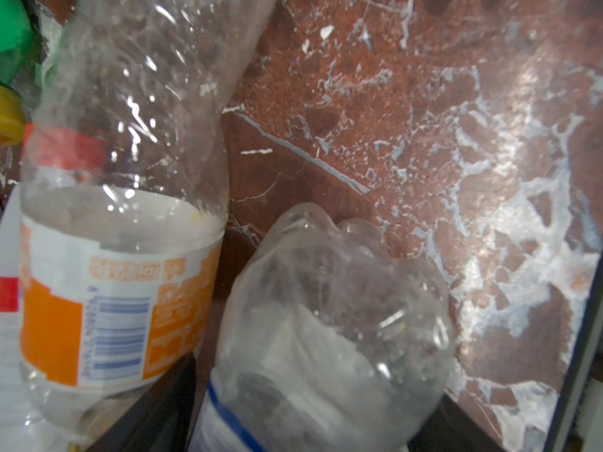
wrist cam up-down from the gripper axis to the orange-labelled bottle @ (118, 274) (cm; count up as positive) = +4.6
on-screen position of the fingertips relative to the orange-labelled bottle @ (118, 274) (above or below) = below
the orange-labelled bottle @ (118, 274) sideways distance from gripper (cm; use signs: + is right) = -4.7
